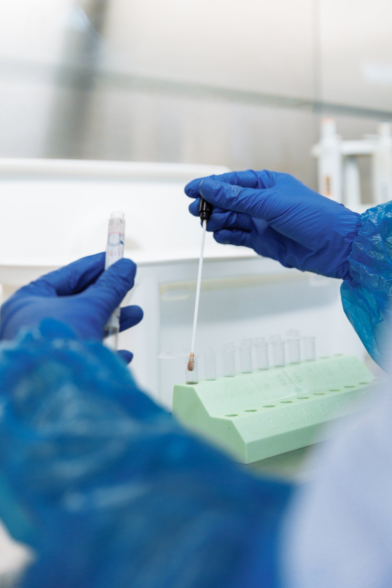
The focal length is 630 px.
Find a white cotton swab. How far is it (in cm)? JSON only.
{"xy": [197, 298], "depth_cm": 61.5}
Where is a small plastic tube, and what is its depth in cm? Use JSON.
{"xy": [228, 360], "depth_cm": 62.4}
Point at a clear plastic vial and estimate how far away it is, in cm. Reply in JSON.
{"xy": [109, 261], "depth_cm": 52.4}
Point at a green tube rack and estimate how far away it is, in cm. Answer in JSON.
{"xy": [273, 405], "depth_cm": 55.9}
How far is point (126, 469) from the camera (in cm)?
30.7
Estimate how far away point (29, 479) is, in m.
0.312
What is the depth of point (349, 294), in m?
0.645
